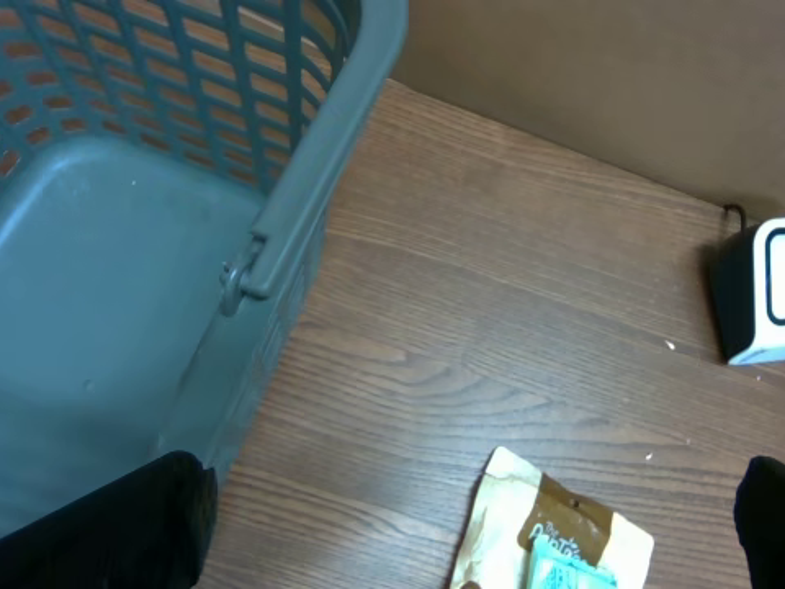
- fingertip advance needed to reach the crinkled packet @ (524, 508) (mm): 230
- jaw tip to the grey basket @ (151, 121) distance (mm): 403
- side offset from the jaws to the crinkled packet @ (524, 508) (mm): 47 right
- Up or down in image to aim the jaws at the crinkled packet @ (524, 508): down
